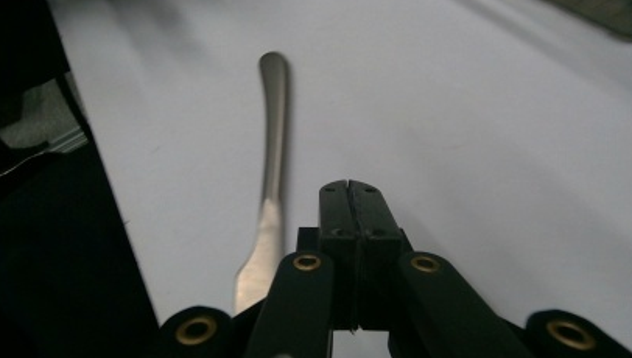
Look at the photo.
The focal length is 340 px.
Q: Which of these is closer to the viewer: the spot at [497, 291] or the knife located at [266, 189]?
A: The spot at [497, 291]
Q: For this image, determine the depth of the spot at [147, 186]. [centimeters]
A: About 18.8cm
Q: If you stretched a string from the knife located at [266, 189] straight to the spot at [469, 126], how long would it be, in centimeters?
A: About 10.5cm
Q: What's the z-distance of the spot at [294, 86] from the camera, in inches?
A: About 8.1in
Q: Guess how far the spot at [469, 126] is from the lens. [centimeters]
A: About 16.9cm
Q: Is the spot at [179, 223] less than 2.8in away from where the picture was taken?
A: No
